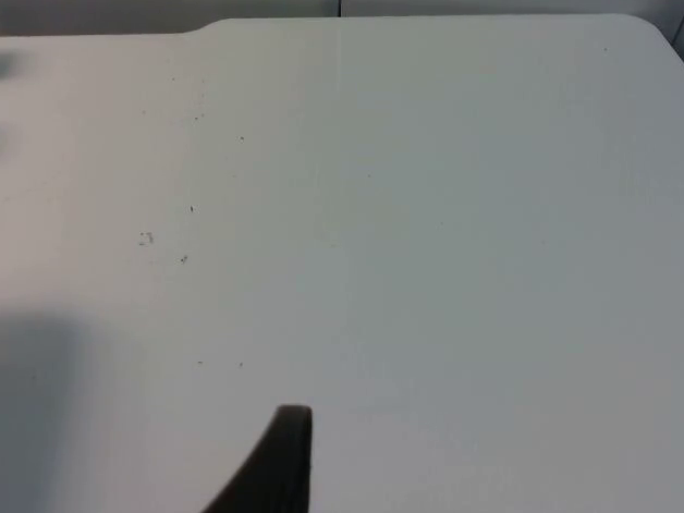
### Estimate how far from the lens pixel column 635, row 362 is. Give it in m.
0.45

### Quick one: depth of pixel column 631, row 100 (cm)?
66

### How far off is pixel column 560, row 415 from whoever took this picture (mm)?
420

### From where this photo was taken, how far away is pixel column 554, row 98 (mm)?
655

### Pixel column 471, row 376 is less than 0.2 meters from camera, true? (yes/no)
No.

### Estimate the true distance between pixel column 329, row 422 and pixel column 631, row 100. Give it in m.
0.46

